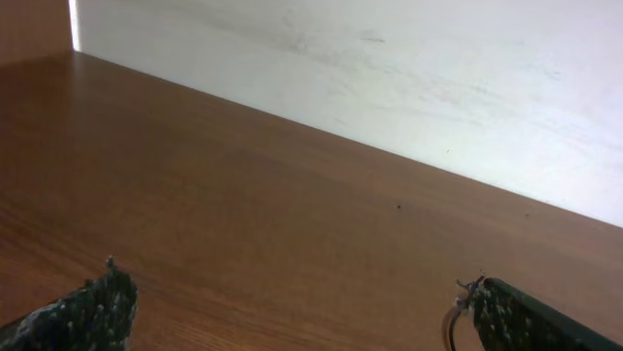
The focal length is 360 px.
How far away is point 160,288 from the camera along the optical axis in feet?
0.932

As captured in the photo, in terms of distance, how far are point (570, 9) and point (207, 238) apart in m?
0.558

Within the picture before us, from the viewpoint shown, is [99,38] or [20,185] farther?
[99,38]

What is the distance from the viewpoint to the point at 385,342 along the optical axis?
29.5 centimetres

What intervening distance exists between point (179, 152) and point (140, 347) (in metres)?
0.261

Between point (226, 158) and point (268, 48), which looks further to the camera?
point (268, 48)

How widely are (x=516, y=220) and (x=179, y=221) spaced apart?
0.471 metres

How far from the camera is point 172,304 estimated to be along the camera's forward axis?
0.275 meters

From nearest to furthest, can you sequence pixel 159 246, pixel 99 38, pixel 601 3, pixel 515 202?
1. pixel 159 246
2. pixel 601 3
3. pixel 515 202
4. pixel 99 38

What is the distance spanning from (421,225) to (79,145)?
1.387 feet

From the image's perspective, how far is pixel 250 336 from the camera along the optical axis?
270mm

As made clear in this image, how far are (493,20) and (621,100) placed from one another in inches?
8.95

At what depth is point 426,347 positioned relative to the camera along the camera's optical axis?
0.301 meters

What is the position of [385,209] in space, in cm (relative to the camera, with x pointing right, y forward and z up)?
(9.6, 46.5, -4.3)

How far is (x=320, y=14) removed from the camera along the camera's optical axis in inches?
21.72

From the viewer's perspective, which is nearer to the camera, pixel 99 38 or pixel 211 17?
pixel 211 17

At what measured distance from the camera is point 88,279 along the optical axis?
0.274 meters

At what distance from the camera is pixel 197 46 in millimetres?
615

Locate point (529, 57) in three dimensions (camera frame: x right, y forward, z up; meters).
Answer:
(0.323, 0.520, 0.174)

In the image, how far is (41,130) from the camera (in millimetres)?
417

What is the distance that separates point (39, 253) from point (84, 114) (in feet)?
0.834

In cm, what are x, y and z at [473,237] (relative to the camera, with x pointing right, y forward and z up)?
(20.8, 45.9, -8.0)

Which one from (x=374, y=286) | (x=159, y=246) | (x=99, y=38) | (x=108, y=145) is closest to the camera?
(x=159, y=246)
